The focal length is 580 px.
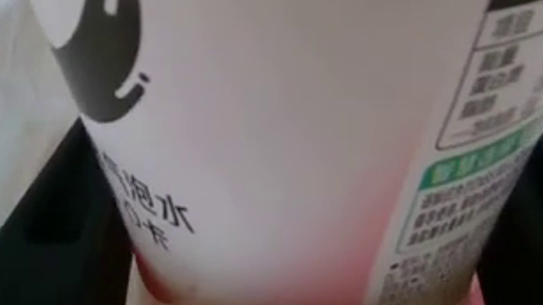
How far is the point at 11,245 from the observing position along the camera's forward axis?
0.263 ft

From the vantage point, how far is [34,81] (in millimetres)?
150

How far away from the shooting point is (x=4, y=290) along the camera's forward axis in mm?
75

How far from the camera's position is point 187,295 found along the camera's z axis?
0.256 feet

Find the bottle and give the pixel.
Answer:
(309, 41)

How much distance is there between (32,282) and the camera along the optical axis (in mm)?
76
